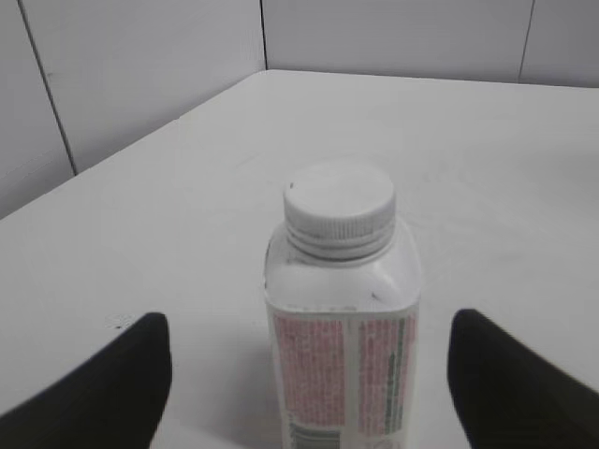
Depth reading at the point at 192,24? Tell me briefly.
64.6 cm, roughly.

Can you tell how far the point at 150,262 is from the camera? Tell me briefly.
That's 35.1 cm.

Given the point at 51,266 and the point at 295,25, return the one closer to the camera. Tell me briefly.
The point at 51,266, by the look of it.

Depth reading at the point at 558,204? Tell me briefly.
About 37.5 cm.

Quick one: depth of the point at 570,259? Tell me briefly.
The camera is 31.4 cm from the point at 570,259.

